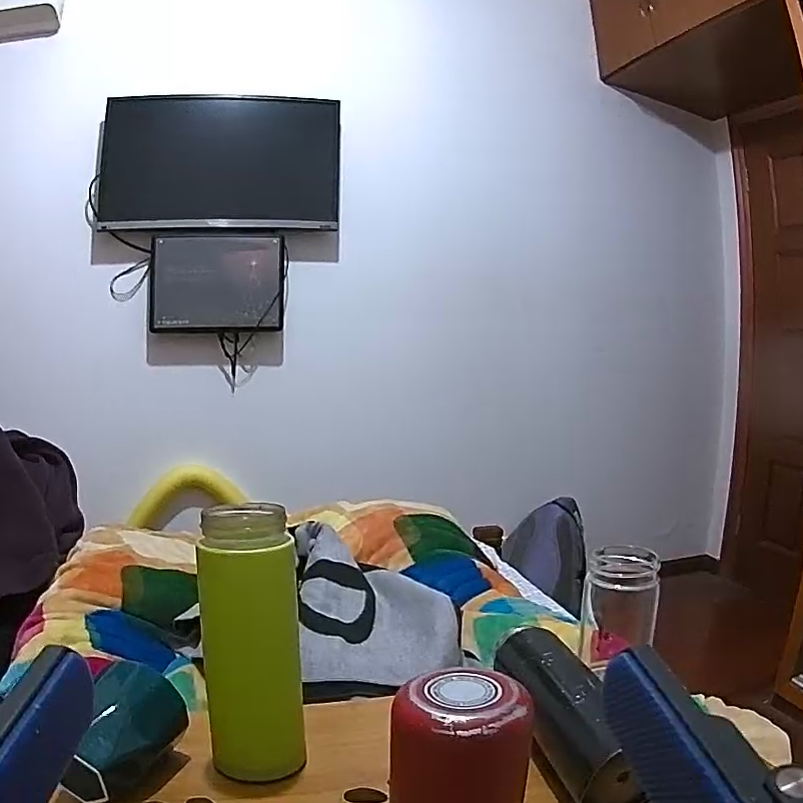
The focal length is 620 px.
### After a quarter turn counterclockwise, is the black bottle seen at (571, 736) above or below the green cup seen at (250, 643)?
above

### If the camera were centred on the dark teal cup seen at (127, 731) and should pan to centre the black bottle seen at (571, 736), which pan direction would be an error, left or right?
left

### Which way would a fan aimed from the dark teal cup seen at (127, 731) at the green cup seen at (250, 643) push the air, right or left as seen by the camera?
right

